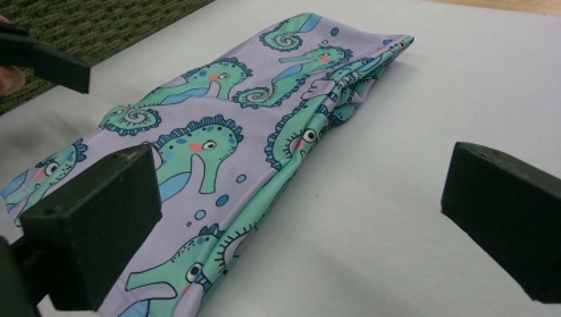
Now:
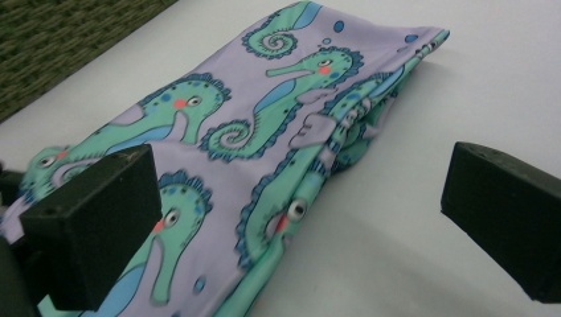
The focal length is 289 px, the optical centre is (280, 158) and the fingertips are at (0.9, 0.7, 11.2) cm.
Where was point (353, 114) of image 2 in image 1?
[347, 79]
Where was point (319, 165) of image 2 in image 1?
[324, 109]
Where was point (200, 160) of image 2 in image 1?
[234, 108]
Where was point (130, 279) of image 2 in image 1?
[178, 180]
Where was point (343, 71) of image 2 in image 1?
[338, 60]
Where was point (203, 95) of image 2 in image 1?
[231, 73]
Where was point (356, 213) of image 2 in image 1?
[347, 152]
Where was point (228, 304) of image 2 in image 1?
[265, 188]
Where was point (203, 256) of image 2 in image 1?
[240, 164]
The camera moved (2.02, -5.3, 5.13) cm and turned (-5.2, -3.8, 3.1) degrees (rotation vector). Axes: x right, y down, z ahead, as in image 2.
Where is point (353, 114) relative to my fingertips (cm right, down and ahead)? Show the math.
Same point in image 1: (347, 79)
Lens distortion: small
Corrected for the turn = (347, 79) rotated by (5.2, 3.8, -3.1) degrees = (365, 44)
Shift in y = 44 − 114 = -70 px
Pixels from centre = 44 − 158 = -114 px
Depth = (focal length × move down − pixels from centre × move ahead) / shift = (289 × (-5.3) − (-114) × 5.13) / (-70) = (-1531.7 − (-584.82)) / (-70) = -946.88 / (-70) = 13.5 cm
Right of the camera = (x − centre x) × depth / focal length = (353 − 280) × 13.5 / 289 = 3.4 cm
Down from the camera = (y − centre y) × depth / focal length = (114 − 158) × 13.5 / 289 = -2.1 cm
From the fingertips = (right, down, depth) − fingertips = (3.4, -2.1, 13.5) − (0.9, 0.7, 11.2) = (2.5, -2.8, 2.3) cm
Between the fingers? no
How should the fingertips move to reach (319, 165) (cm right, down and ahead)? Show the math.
Same point in image 1: (324, 109)
Lens distortion: small
Corrected for the turn = (324, 109) rotated by (5.2, 3.8, -3.1) degrees = (341, 78)
Shift in y = 78 − 165 = -87 px
Pixels from centre = 78 − 158 = -80 px
Depth = (focal length × move down − pixels from centre × move ahead) / shift = (289 × (-5.3) − (-80) × 5.13) / (-87) = (-1531.7 − (-410.4)) / (-87) = -1121.3 / (-87) = 12.9 cm
Right of the camera = (x − centre x) × depth / focal length = (319 − 280) × 12.9 / 289 = 1.7 cm
Down from the camera = (y − centre y) × depth / focal length = (165 − 158) × 12.9 / 289 = 0.3 cm
From the fingertips = (right, down, depth) − fingertips = (1.7, 0.3, 12.9) − (0.9, 0.7, 11.2) = (0.8, -0.4, 1.7) cm
Between the fingers? no
